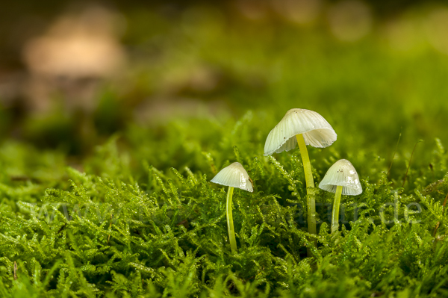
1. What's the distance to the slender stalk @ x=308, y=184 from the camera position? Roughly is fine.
9 cm
